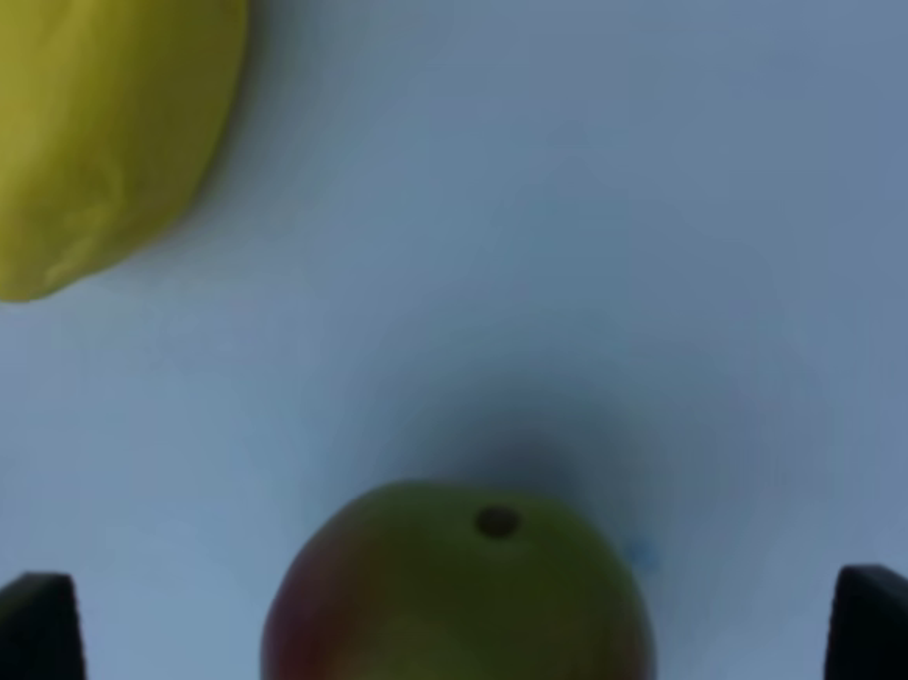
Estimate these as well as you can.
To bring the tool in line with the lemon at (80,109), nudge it left.
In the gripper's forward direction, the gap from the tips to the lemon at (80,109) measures 58 millimetres.
